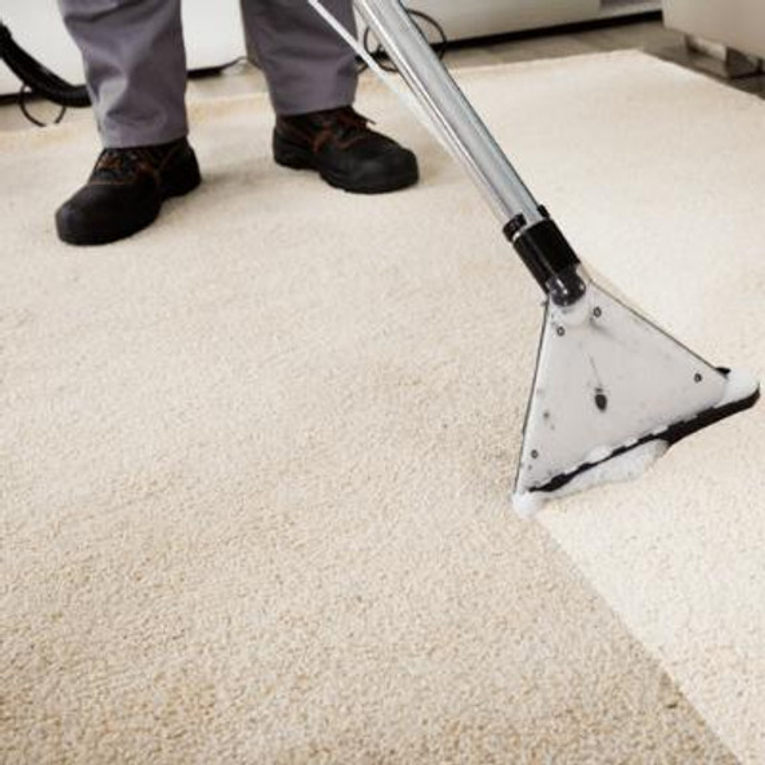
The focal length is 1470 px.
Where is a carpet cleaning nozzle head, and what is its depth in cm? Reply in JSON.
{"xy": [613, 397], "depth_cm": 159.8}
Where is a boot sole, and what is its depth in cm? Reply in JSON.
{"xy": [167, 190], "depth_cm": 240.6}
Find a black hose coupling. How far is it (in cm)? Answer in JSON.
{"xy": [547, 258], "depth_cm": 157.8}
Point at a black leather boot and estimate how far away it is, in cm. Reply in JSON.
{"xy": [127, 191], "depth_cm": 228.6}
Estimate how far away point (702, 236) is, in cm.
207.7
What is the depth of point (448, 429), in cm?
172.4
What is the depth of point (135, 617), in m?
1.524
